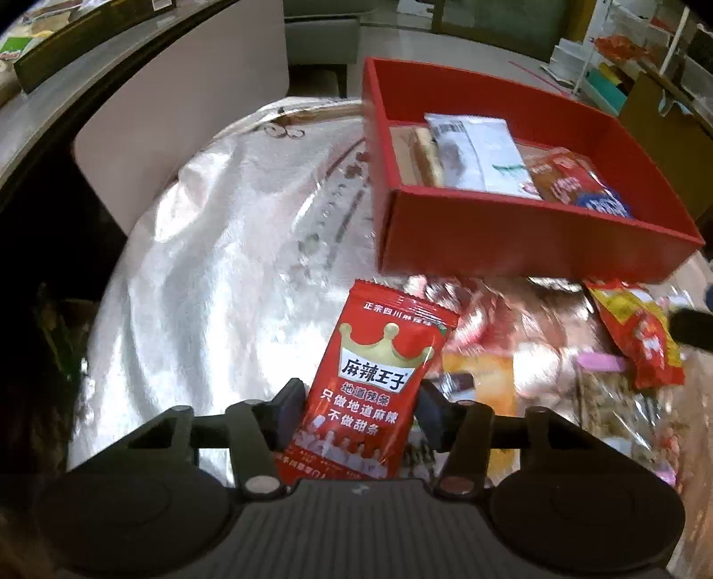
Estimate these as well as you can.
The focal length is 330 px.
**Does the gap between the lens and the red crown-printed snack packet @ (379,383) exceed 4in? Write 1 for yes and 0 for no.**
1

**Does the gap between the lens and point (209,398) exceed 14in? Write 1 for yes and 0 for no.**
0

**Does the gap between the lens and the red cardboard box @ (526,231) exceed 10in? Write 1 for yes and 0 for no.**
0

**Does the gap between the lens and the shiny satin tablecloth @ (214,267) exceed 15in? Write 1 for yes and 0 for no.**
0

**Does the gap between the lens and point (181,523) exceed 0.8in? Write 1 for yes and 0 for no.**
1

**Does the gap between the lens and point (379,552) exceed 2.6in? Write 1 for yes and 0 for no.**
0

